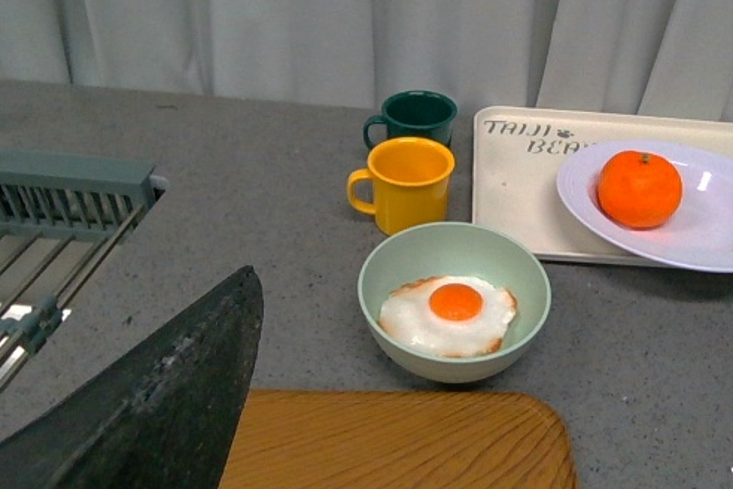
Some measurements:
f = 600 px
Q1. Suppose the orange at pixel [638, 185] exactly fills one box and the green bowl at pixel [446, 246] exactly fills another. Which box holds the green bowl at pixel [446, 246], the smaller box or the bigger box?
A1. The bigger box.

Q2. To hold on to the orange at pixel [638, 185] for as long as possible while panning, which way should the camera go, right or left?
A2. Right.

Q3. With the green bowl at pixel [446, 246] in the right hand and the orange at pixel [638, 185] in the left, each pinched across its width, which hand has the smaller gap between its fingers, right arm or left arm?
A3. Left arm.

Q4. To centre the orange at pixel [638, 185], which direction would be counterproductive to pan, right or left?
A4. Left.

